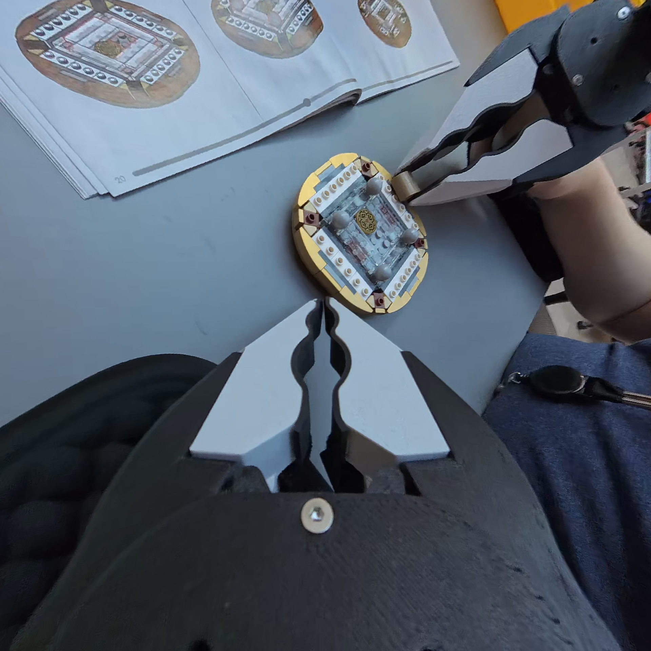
1. I need to know: is the surface at [78, 333] over 20 cm from the camera? (Y/N)
N
2. I need to know: is the surface at [633, 215] over 210 cm from the camera? (Y/N)
Y
3. I need to know: is the surface at [68, 132] over 5.8 cm from the camera? (Y/N)
Y
4. I need to know: is the surface at [534, 286] over 20 cm from the camera? (Y/N)
Y
5. I need to know: is the surface at [475, 348] over 59 cm from the camera? (Y/N)
N
6. I need to know: is the surface at [544, 274] over 20 cm from the camera? (Y/N)
Y
